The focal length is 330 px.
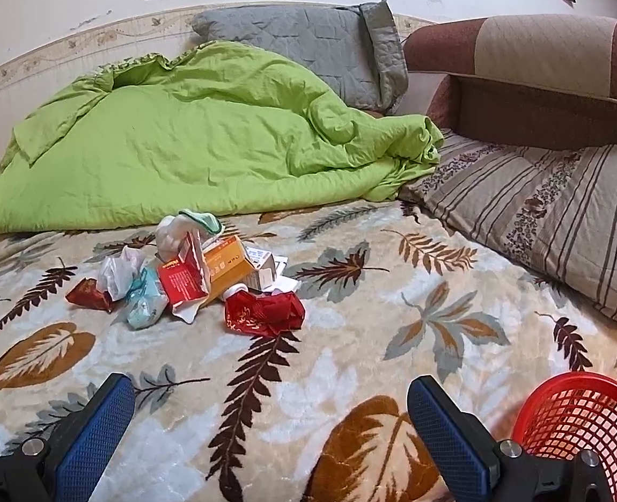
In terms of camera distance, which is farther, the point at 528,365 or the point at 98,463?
the point at 528,365

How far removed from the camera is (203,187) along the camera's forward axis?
0.667 meters

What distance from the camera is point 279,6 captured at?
0.813 metres

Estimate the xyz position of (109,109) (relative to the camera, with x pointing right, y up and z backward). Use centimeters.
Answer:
(-49.7, 38.1, -68.3)

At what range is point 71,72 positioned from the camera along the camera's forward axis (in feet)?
2.510

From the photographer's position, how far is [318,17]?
0.833 m

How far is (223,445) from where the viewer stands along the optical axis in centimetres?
21.7

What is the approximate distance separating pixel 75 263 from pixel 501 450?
0.617 metres

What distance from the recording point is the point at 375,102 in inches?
37.95

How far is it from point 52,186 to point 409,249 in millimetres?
756

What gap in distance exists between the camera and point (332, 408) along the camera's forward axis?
252mm

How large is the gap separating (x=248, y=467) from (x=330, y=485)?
6.4 cm

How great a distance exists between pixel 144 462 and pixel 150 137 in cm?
70.3

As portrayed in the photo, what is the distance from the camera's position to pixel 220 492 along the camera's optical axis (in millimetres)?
185

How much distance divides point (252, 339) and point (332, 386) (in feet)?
0.340

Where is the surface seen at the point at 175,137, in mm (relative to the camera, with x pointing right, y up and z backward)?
(-306, 276, -704)

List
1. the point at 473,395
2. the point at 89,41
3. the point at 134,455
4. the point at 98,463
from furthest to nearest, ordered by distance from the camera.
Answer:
the point at 89,41
the point at 473,395
the point at 134,455
the point at 98,463

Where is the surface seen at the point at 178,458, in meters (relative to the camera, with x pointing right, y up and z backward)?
(-0.097, -0.159, -0.202)

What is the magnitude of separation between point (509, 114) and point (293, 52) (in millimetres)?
623

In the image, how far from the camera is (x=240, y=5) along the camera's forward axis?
843mm

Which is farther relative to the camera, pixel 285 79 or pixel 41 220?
pixel 285 79

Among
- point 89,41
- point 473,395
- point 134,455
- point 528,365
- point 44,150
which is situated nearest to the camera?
point 134,455
